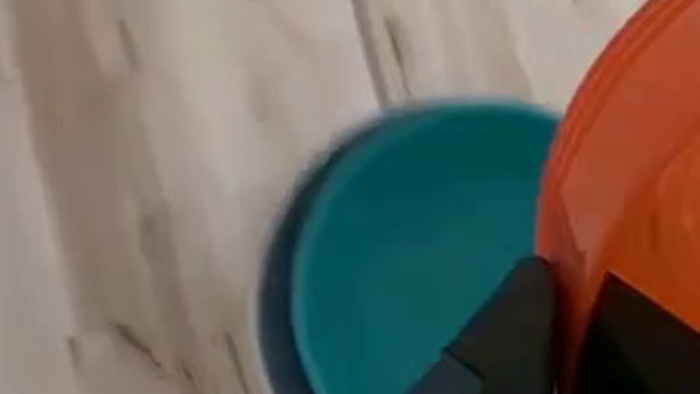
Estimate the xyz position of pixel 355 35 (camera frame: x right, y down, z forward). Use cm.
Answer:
(0.4, -9.0, 41.9)

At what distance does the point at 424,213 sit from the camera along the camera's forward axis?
0.309m

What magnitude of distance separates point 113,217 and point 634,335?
355mm

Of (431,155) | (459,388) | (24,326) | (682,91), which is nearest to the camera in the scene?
(459,388)

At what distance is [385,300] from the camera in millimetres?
305

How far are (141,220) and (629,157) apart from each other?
33.7 centimetres

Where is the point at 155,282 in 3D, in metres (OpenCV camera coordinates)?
(-0.094, 0.042, 0.396)

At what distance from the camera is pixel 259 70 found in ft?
1.356

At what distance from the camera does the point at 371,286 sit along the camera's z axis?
30.3 centimetres

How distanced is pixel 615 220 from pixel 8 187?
0.365 m

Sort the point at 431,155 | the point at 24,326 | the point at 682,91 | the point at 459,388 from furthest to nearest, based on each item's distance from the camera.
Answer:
the point at 24,326 > the point at 431,155 > the point at 682,91 > the point at 459,388

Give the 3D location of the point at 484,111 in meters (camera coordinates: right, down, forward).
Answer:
(0.054, -0.034, 0.291)

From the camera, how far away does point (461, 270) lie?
0.314 meters

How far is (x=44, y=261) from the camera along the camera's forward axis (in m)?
0.394

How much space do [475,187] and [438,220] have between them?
0.021m

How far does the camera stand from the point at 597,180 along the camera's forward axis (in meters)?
0.098

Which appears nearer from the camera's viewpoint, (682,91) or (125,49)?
(682,91)

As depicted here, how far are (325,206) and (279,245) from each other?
25 mm

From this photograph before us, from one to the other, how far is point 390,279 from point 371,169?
0.048 m

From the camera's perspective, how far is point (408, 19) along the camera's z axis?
1.387 feet

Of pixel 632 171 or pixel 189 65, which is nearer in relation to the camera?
pixel 632 171

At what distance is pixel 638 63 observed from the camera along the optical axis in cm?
10.6
